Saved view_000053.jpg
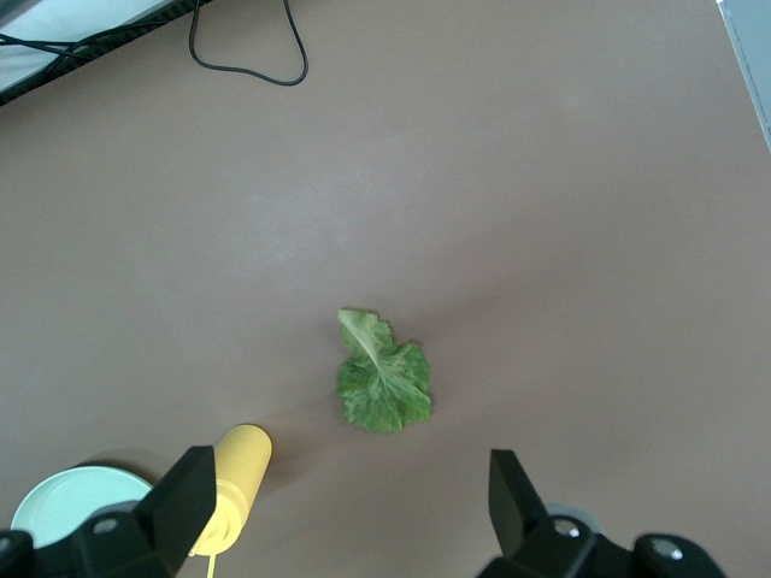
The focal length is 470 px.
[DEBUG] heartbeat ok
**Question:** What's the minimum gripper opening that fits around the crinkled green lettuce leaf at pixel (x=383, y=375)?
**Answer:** 11.1 cm

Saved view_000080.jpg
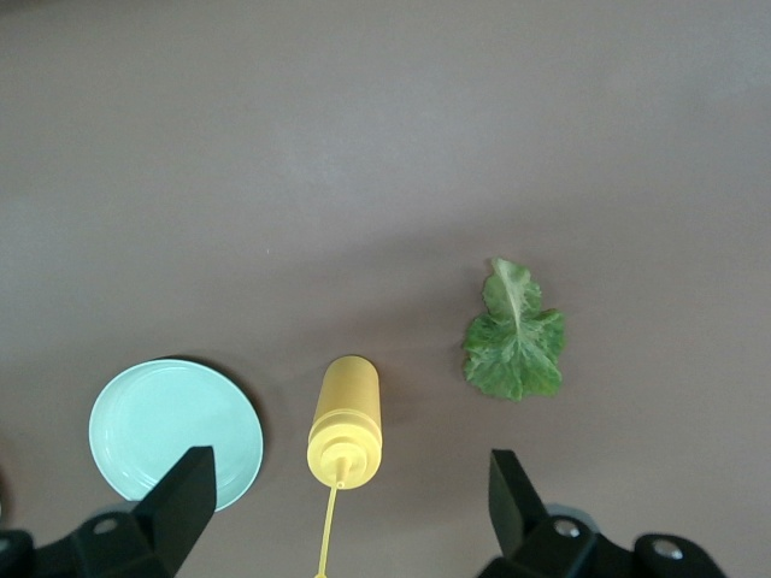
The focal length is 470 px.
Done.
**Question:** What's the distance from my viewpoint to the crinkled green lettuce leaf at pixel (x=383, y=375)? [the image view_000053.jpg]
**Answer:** 56.4 cm

